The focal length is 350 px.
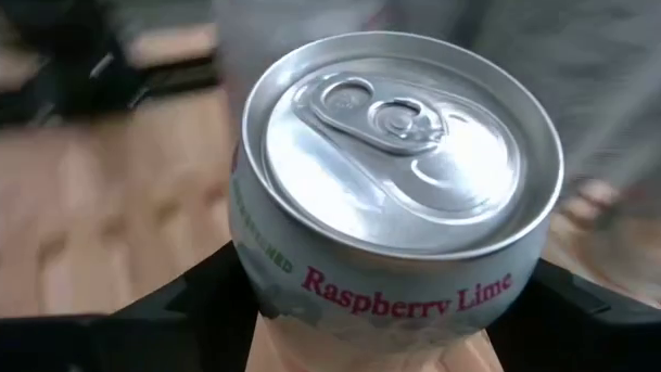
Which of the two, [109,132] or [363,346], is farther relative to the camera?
[109,132]

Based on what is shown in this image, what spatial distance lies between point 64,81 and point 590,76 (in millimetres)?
539

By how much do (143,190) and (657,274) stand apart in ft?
0.893

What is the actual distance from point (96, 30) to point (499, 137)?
1.604 feet

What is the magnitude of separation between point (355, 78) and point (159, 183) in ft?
0.565

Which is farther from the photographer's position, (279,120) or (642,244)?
(642,244)

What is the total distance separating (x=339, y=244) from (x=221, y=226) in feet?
0.507

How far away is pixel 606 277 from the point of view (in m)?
0.187

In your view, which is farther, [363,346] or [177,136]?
[177,136]

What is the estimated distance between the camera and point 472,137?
0.064 metres

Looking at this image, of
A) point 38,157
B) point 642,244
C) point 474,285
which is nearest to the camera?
point 474,285

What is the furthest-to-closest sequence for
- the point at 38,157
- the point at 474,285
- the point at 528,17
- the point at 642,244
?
the point at 38,157, the point at 642,244, the point at 528,17, the point at 474,285

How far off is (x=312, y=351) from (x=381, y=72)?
6.2 centimetres

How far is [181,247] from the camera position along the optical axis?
0.605 feet

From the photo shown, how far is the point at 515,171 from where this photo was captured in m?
0.061

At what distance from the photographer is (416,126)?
64mm

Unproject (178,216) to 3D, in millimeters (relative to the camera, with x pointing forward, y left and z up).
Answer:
(195, 83, -17)

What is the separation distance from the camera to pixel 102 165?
0.422 meters

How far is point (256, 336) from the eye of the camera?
0.523 feet

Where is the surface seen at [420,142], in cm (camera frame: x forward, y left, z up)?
(6.2, -1.6, 0.8)

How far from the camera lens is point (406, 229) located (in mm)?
54

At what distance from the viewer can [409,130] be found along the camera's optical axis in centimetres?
6.3

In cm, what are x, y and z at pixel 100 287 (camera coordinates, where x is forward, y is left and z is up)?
(16.7, 10.8, -4.8)
